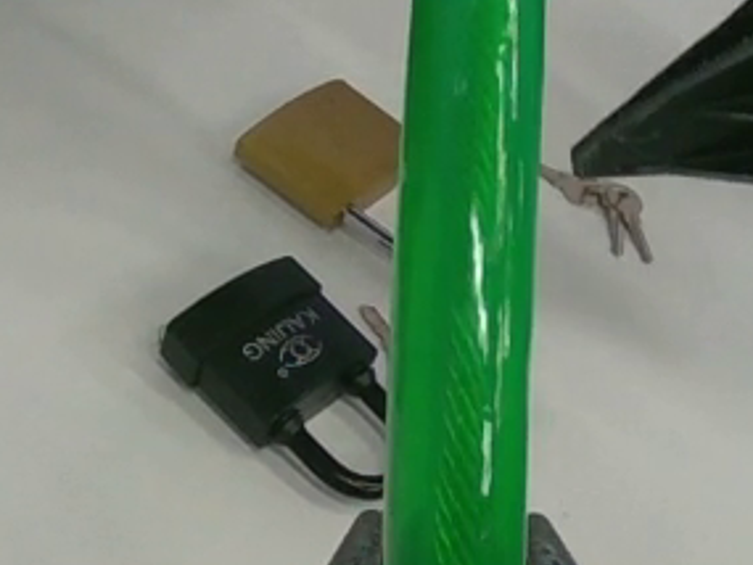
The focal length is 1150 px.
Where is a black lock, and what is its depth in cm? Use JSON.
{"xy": [265, 349], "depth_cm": 36.7}
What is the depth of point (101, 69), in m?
0.458
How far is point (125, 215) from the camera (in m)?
0.417
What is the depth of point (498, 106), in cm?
9.6
